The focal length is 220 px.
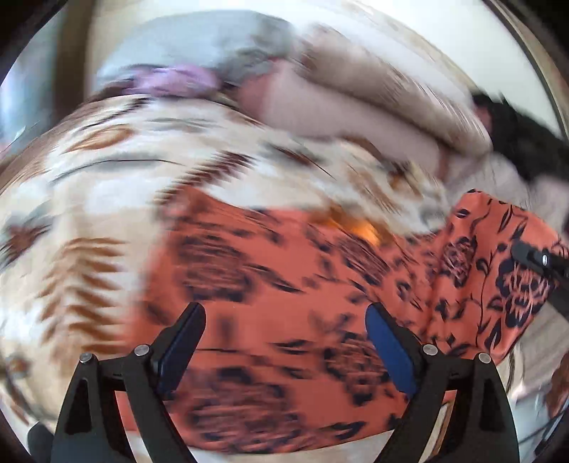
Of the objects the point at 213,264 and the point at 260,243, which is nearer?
the point at 213,264

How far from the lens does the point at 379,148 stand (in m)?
0.564

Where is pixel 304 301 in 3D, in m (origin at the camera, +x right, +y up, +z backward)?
(0.019, -0.050, -0.188)

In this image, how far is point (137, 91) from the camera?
1.260 ft

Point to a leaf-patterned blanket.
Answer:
[89, 214]

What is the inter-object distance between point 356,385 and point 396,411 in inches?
1.99

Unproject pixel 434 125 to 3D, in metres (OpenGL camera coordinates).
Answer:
(0.455, 0.361, -0.470)

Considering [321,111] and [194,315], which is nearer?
[194,315]

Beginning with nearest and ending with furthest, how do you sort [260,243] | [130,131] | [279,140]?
[260,243]
[130,131]
[279,140]

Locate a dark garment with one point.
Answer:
(526, 142)

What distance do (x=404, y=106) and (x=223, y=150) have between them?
0.502 m

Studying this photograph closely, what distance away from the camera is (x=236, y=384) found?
4.80 inches

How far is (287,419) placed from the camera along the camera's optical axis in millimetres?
112

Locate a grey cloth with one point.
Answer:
(213, 50)

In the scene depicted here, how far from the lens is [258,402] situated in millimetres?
117

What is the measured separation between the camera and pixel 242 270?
0.189m

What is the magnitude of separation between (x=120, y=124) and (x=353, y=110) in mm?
600

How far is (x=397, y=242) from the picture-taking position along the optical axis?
0.316 m

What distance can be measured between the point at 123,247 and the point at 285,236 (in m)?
0.176

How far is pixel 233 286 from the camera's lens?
0.175 m

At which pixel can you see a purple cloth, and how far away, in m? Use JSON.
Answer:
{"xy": [174, 78], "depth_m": 0.371}
